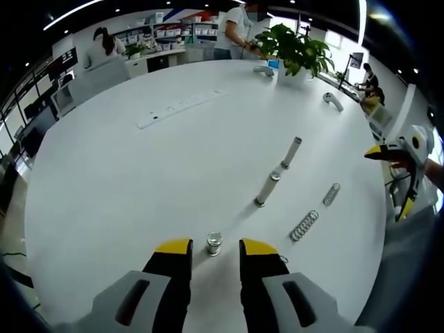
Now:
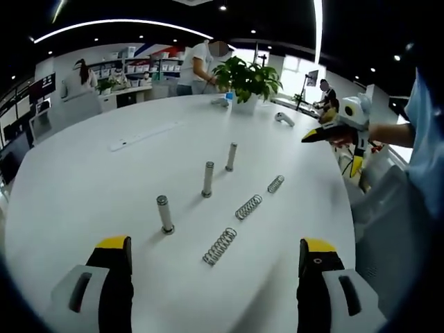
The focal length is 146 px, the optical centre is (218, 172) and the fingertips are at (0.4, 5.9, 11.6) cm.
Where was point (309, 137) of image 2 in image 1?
[373, 153]
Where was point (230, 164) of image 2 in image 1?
[288, 161]
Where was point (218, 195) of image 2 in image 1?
[273, 205]
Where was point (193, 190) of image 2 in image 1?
[241, 191]
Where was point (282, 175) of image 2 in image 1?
[338, 184]
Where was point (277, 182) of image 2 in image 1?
[333, 191]
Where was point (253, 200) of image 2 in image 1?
[309, 217]
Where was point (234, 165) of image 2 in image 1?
[291, 162]
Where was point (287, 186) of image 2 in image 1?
[340, 198]
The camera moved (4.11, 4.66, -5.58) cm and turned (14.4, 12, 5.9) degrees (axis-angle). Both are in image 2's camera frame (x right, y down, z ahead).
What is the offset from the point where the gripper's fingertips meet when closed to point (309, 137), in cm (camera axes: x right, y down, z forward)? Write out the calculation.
Match in image 1: (373, 153)
Lens distortion: too large to triangulate
Depth: about 25.5 cm
Right of the camera: about 19.0 cm
Down from the camera: about -7.3 cm
From the fingertips = (right, down, depth) - fingertips = (19.0, -7.3, 25.5) - (0.4, 5.9, 11.6) = (18.6, -13.2, 13.9) cm
Between the fingers? no
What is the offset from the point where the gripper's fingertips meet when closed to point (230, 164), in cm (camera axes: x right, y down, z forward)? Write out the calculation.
Match in image 1: (288, 161)
Lens distortion: small
Without the rotation = (288, 161) rotated by (-14.4, -12, -5.9) degrees = (254, 192)
Disparity in y = 192 - 164 = 28 px
Pixels from centre = 192 - 172 = 20 px
Depth = (focal length * move down - pixels from centre * move ahead) / disparity = (146 * 4.66 - 20 * (-5.58)) / 28 = (680.36 - (-111.6)) / 28 = 791.96 / 28 = 28.3 cm
Right of the camera = (x - centre x) * depth / focal length = (230 - 218) * 28.3 / 146 = 2.3 cm
Down from the camera = (y - centre y) * depth / focal length = (164 - 172) * 28.3 / 146 = -1.6 cm
From the fingertips = (right, down, depth) - fingertips = (2.3, -1.6, 28.3) - (0.4, 5.9, 11.6) = (1.9, -7.5, 16.7) cm
Between the fingers? no
